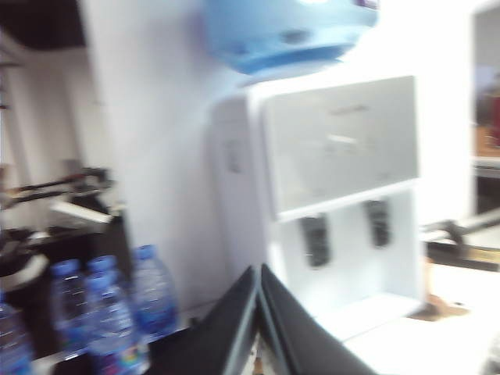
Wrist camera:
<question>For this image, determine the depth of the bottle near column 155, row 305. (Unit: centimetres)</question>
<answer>62.4 cm.</answer>
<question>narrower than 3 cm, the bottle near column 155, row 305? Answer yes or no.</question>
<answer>No.</answer>
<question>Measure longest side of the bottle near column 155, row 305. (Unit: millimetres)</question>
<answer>165 mm.</answer>
